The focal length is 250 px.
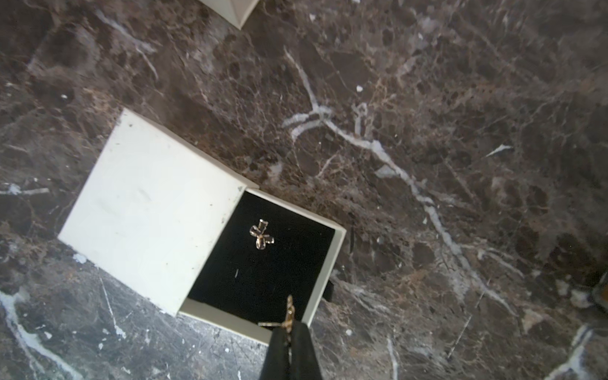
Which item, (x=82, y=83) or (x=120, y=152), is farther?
(x=82, y=83)

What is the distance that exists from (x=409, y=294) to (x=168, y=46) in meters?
0.231

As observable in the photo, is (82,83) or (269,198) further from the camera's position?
(82,83)

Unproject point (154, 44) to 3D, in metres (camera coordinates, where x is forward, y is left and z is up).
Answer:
(0.167, 0.103, 0.093)

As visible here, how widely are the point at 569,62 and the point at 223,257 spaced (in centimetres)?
25.9

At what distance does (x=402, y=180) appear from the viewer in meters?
0.174

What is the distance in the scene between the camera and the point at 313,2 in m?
0.172

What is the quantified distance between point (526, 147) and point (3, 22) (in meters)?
0.369

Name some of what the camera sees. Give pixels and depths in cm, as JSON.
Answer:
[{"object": "drawer", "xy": [329, 254], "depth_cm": 14.9}]

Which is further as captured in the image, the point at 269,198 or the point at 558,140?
the point at 558,140

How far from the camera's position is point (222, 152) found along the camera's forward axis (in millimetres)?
169

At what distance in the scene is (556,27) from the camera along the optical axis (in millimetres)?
179

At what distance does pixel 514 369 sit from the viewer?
177mm

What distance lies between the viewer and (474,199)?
0.578 ft

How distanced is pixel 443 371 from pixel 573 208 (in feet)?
0.449

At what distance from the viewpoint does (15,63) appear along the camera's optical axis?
0.163 m

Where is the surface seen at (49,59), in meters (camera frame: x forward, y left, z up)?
(0.164, 0.177, 0.084)

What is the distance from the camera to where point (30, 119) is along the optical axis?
0.163m
